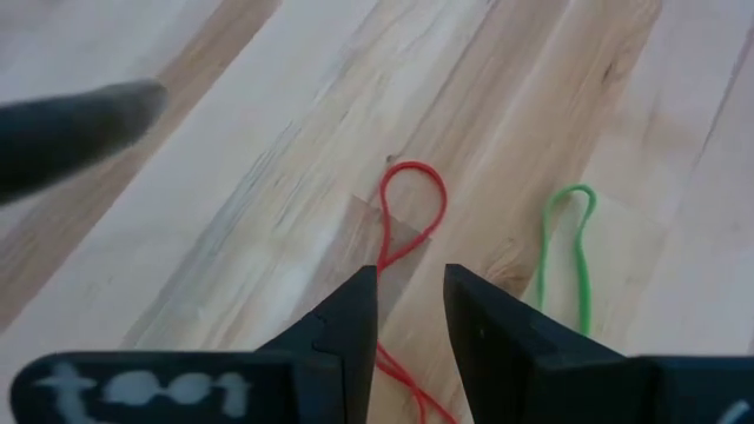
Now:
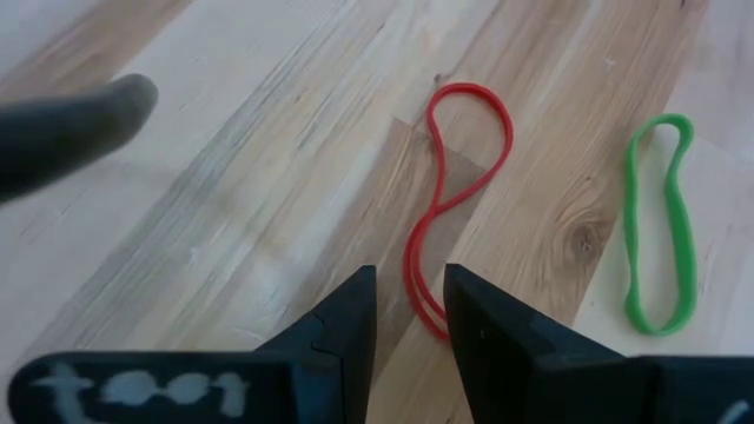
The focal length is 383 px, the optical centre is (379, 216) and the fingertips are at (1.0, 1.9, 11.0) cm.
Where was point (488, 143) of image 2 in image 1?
[428, 211]
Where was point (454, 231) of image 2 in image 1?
[399, 288]
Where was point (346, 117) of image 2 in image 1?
[315, 196]
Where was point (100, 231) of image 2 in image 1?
[134, 295]
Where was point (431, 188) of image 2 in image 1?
[379, 250]
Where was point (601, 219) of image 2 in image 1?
[519, 275]
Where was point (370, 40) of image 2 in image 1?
[336, 127]
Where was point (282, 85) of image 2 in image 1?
[265, 172]
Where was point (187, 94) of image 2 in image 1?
[191, 187]
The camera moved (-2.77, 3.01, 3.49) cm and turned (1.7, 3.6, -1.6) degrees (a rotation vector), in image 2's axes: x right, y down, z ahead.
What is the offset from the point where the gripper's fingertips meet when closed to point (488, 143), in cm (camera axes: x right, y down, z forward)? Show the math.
In image 1: (428, 211)
Lens distortion: small
Corrected for the turn = (428, 211) rotated by (-1.7, -3.6, 1.6) degrees = (404, 223)
Shift in x = 404 − 488 = -84 px
Pixels from centre = 404 − 379 = 25 px
Depth = (focal length × move right − pixels from centre × move ahead) / shift = (383 × (-2.77) − 25 × 3.49) / (-84) = (-1060.91 − 87.25) / (-84) = -1148.16 / (-84) = 13.7 cm
Right of the camera = (x − centre x) × depth / focal length = (488 − 379) × 13.7 / 383 = 3.9 cm
Down from the camera = (y − centre y) × depth / focal length = (143 − 216) × 13.7 / 383 = -2.6 cm
Offset = (right, down, depth) − fingertips = (3.9, -2.6, 13.7) − (1.0, 1.9, 11.0) = (2.9, -4.5, 2.7) cm
Is that point where the fingertips would close? no
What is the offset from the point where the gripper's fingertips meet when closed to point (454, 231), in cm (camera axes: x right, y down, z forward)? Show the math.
In image 1: (399, 288)
Lens distortion: small
Corrected for the turn = (399, 288) rotated by (-1.7, -3.6, 1.6) degrees = (373, 300)
Shift in x = 373 − 454 = -81 px
Pixels from centre = 373 − 379 = -6 px
Depth = (focal length × move right − pixels from centre × move ahead) / shift = (383 × (-2.77) − (-6) × 3.49) / (-81) = (-1060.91 − (-20.94)) / (-81) = -1039.97 / (-81) = 12.8 cm
Right of the camera = (x − centre x) × depth / focal length = (454 − 379) × 12.8 / 383 = 2.5 cm
Down from the camera = (y − centre y) × depth / focal length = (231 − 216) × 12.8 / 383 = 0.5 cm
Offset = (right, down, depth) − fingertips = (2.5, 0.5, 12.8) − (1.0, 1.9, 11.0) = (1.5, -1.4, 1.8) cm
Is that point where the fingertips would close? no
